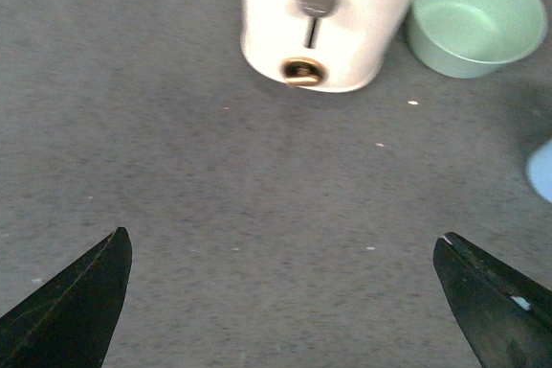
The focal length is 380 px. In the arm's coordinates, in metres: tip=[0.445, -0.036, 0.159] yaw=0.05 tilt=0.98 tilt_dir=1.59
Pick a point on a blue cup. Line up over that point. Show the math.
Blue cup: at (541, 172)
Where the gripper would land: (236, 313)
Error right in the picture ≈ 0.255 m
Error up in the picture ≈ 0.111 m
Picture right, in the arm's axes = (cos(yaw), sin(yaw)) = (cos(0.05), sin(0.05)) = (0.999, 0.050)
Picture up, in the arm's axes = (-sin(yaw), cos(yaw)) = (-0.050, 0.999)
Move = error right * picture right + error up * picture up = 0.255 * (0.999, 0.050) + 0.111 * (-0.050, 0.999) = (0.249, 0.124) m
Goal = tip + move = (0.445, -0.036) + (0.249, 0.124) = (0.694, 0.088) m
Distance to move = sqrt(0.249^2 + 0.124^2) = 0.278 m
Lined up before the move (within 0.02 m)? 0.278 >= 0.02, so no
